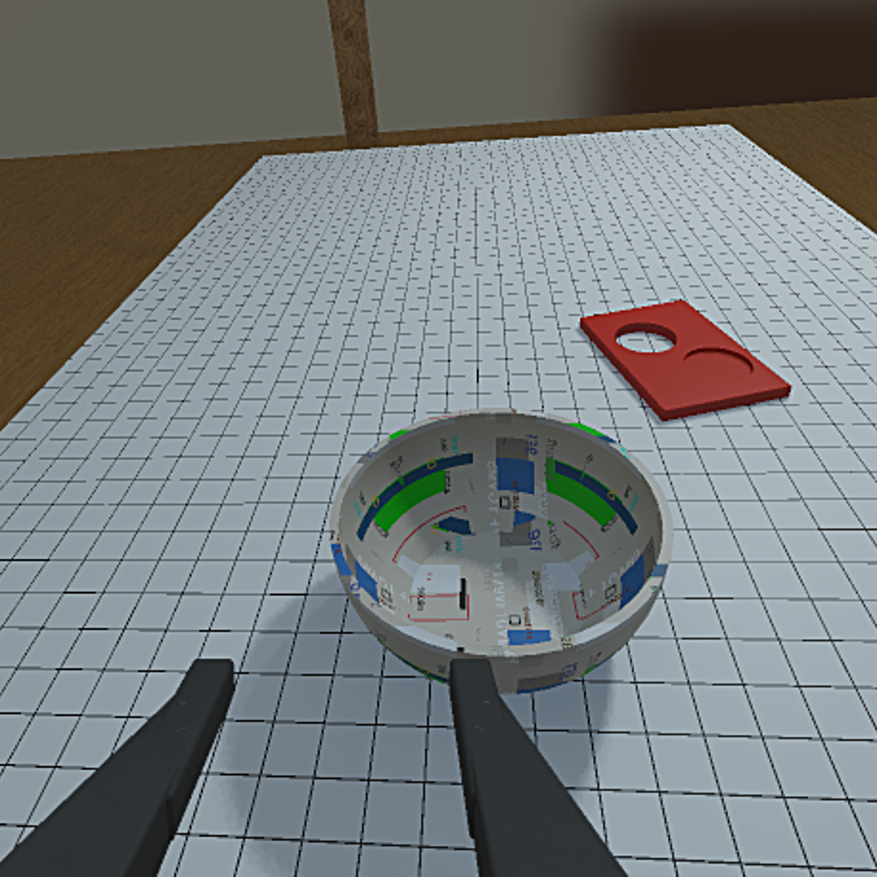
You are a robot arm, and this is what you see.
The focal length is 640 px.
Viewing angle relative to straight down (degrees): 51°
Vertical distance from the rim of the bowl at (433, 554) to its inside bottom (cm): 5.7 cm
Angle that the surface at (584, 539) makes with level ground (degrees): 52°
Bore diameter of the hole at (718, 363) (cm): 4.2 cm
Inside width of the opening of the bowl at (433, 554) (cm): 12.7 cm
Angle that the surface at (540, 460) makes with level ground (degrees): 74°
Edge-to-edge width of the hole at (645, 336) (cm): 4.2 cm
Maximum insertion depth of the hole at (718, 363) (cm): 0.3 cm
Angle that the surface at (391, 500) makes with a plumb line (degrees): 21°
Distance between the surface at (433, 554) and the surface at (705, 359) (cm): 24.1 cm
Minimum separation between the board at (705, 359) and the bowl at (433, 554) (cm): 10.5 cm
